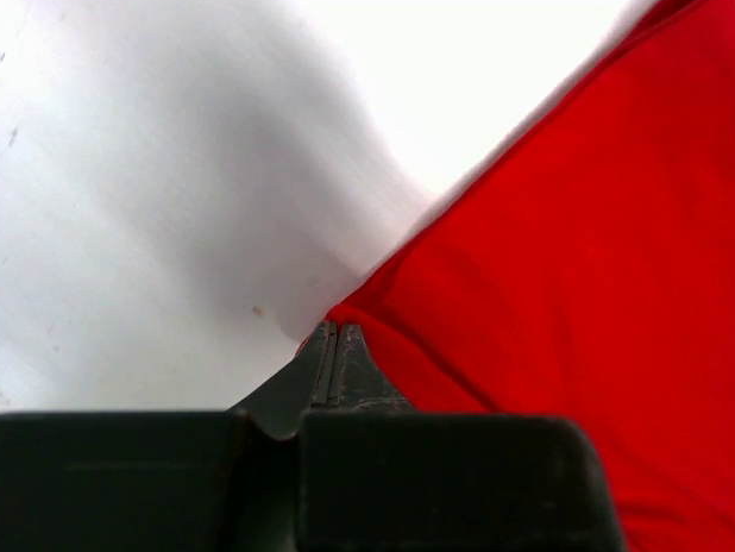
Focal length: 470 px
**Question:** Where along the depth axis is the spot at [299, 170], counting from the camera (cm)? Tell me briefly.
**Answer:** 18.1cm or so.

**Question:** what is distance of the spot at [602, 64] to the camera
In cm, please. Tell me briefly.
**Answer:** It's 16.7cm away.

**Question:** How far from the camera would you say the spot at [142, 220] is (cm)? Tell me briefly.
**Answer:** It's roughly 18.8cm from the lens.

**Question:** distance from camera to the spot at [56, 212] (cm)? Tell me briefly.
**Answer:** It's roughly 18.6cm from the lens.

**Question:** Kindly provide the distance between the spot at [602, 64] and the spot at [142, 220]. In cm, please. Tell me briefly.
**Answer:** About 18.4cm.

**Question:** Let me know whether the spot at [24, 177] is farther from the camera than 30cm.
**Answer:** no

